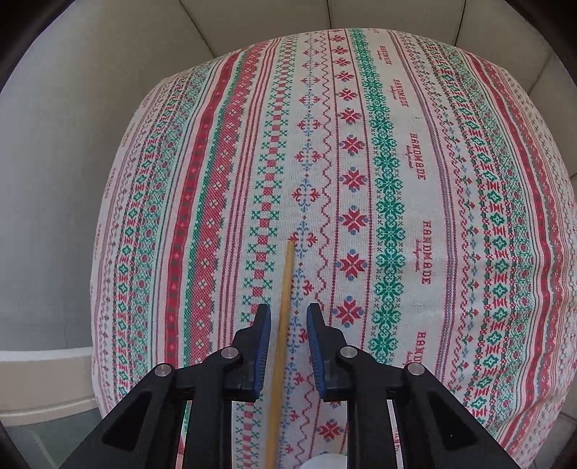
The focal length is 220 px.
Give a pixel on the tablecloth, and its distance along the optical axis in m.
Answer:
(414, 180), 0.127 m

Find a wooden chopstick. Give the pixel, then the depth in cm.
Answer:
(283,324), 13.0 cm

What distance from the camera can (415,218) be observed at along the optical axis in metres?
0.124

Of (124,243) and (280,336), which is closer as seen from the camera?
(280,336)

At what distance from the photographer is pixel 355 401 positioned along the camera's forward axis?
0.052 metres

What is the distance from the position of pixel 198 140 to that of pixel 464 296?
0.241 m

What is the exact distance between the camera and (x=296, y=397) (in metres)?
0.120

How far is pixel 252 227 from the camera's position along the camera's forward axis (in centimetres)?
14.4

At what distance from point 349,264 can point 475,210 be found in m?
0.104

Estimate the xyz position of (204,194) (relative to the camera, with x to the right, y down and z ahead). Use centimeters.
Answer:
(-6.5, -4.4, 15.7)

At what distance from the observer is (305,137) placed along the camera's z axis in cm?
14.8

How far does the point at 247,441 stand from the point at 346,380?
11.8 centimetres

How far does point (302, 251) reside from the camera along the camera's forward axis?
0.135 metres

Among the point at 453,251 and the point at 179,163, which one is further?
the point at 179,163

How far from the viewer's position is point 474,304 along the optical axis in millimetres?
106

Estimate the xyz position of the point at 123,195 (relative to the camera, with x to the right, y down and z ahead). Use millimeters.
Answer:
(-176, -61, 182)

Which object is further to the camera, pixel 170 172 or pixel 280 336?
pixel 170 172

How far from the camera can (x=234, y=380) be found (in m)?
0.066

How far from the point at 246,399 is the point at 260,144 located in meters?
0.161
